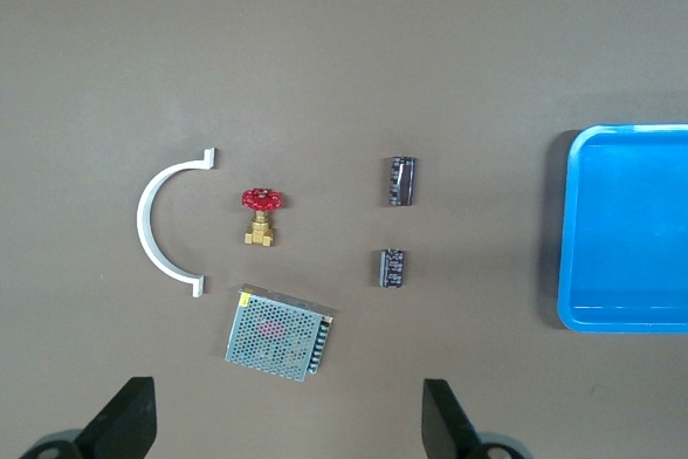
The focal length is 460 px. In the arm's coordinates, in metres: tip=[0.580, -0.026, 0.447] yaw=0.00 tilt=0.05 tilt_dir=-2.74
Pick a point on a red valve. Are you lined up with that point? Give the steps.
Red valve: at (258, 198)
Spot straight below the gripper: (325, 241)
Gap right in the picture ≈ -0.083 m
Gap up in the picture ≈ 0.062 m
Picture right, in the arm's axes = (cos(yaw), sin(yaw)) = (cos(0.00), sin(0.00)) = (1.000, 0.000)
Picture up, in the arm's axes = (-sin(yaw), cos(yaw)) = (0.000, 1.000)
Move = gap right × picture right + gap up × picture up = -0.083 × (1.000, 0.000) + 0.062 × (0.000, 1.000) = (-0.083, 0.062) m
New position = tip + move = (0.580, -0.026) + (-0.083, 0.062) = (0.497, 0.036) m
Distance to move = √((-0.083)² + 0.062²) = 0.104 m
Lined up (within 0.02 m)? 0.104 ≥ 0.02, so no
